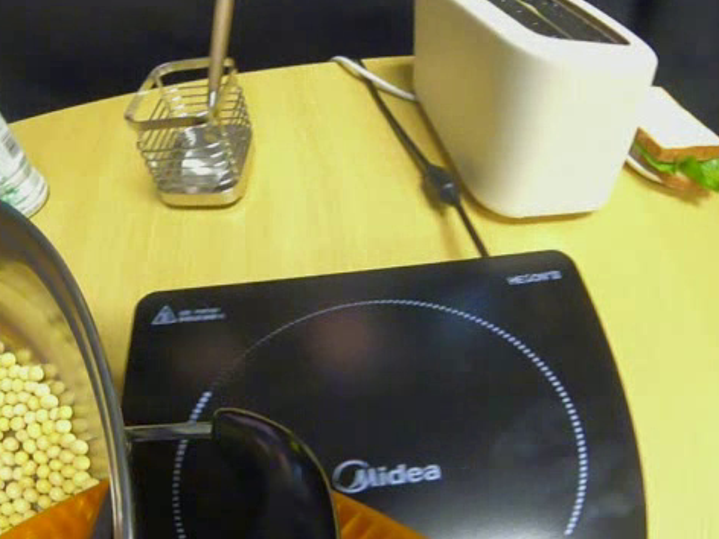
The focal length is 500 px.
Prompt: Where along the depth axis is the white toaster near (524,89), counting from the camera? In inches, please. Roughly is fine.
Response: 11 inches.

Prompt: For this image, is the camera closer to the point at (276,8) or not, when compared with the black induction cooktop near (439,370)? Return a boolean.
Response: False

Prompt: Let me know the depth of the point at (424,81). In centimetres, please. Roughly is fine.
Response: 45 centimetres.

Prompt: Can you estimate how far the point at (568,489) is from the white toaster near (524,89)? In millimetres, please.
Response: 254 millimetres.

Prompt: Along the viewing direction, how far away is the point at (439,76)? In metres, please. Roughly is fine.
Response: 0.40 metres.

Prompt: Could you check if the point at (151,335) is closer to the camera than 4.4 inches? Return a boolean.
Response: False

